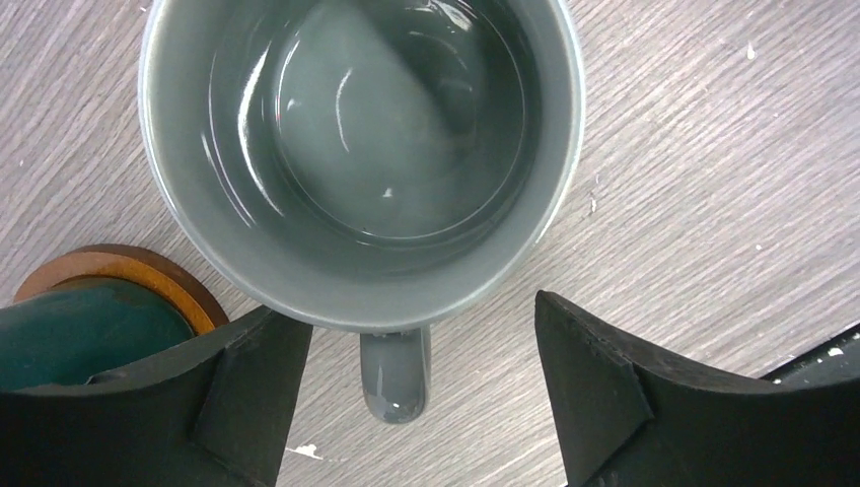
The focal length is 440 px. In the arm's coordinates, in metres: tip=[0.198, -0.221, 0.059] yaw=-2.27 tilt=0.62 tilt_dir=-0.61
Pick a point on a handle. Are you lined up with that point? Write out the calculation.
Handle: pixel (396, 352)
Going straight down, the gripper lands at: (422, 298)
Offset right in the picture ≈ -0.004 m
Offset up in the picture ≈ 0.000 m
Picture right, in the arm's axes = (cos(yaw), sin(yaw)) = (cos(-2.27), sin(-2.27)) = (-0.644, -0.765)
Picture up, in the arm's axes = (-sin(yaw), cos(yaw)) = (0.765, -0.644)
Move = offset right × picture right + offset up × picture up = -0.004 × (-0.644, -0.765) + 0.000 × (0.765, -0.644) = (0.003, 0.003) m
Target = tip + move = (0.198, -0.221) + (0.003, 0.003) = (0.201, -0.218) m
Distance to move = √(0.003² + 0.003²) = 0.004 m
Lined up (within 0.02 m)? 0.004 < 0.02, so yes
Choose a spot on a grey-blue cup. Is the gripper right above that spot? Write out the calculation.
Grey-blue cup: pixel (362, 124)
Going straight down, the gripper lands at: (422, 298)
Offset right in the picture ≈ -0.026 m
Offset up in the picture ≈ 0.058 m
Picture right, in the arm's axes = (cos(yaw), sin(yaw)) = (cos(-2.27), sin(-2.27)) = (-0.644, -0.765)
Picture up, in the arm's axes = (-sin(yaw), cos(yaw)) = (0.765, -0.644)
Move = offset right × picture right + offset up × picture up = -0.026 × (-0.644, -0.765) + 0.058 × (0.765, -0.644) = (0.061, -0.017) m
Target = tip + move = (0.198, -0.221) + (0.061, -0.017) = (0.259, -0.238) m
Distance to move = √(0.061² + (-0.017)²) = 0.063 m
Lined up (within 0.02 m)? 0.063 ≥ 0.02, so no
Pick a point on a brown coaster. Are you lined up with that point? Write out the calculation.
Brown coaster: pixel (127, 263)
Going straight down, the gripper lands at: (422, 298)
Offset right in the picture ≈ -0.137 m
Offset up in the picture ≈ -0.002 m
Picture right, in the arm's axes = (cos(yaw), sin(yaw)) = (cos(-2.27), sin(-2.27)) = (-0.644, -0.765)
Picture up, in the arm's axes = (-sin(yaw), cos(yaw)) = (0.765, -0.644)
Move = offset right × picture right + offset up × picture up = -0.137 × (-0.644, -0.765) + (-0.002) × (0.765, -0.644) = (0.087, 0.106) m
Target = tip + move = (0.198, -0.221) + (0.087, 0.106) = (0.285, -0.115) m
Distance to move = √(0.087² + 0.106²) = 0.137 m
Lined up (within 0.02 m)? 0.137 ≥ 0.02, so no
